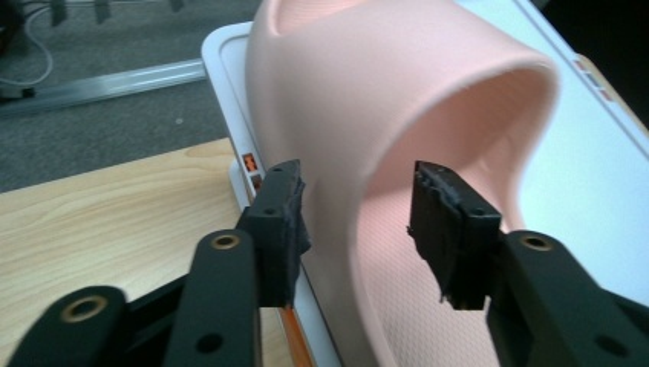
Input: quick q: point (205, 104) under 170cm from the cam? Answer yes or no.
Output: Yes
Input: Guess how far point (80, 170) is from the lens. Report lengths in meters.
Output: Point (80, 170) sits about 0.963m away.
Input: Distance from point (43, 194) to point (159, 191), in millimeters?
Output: About 100mm.
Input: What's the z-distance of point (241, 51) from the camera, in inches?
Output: Point (241, 51) sits about 7.4in away.
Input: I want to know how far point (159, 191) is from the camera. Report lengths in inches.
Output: 12.6in.
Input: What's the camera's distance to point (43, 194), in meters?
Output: 0.302m or so.
